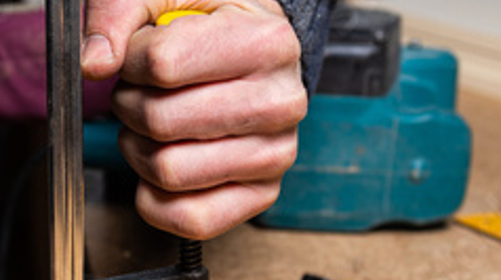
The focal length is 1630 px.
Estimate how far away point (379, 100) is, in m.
1.030
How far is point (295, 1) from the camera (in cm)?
85.5
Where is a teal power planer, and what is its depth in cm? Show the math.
Position in the image: (363, 135)
Edges: (89, 165), (459, 118)
Span in the image = sqrt((459 - 89)^2 + (165 - 118)^2) = 373 px
True span: about 23.6 cm
Distance from the camera = focal length * true span / span in the image = 1630 * 23.6 / 373 = 103.1 cm
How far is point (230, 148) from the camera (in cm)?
79.6
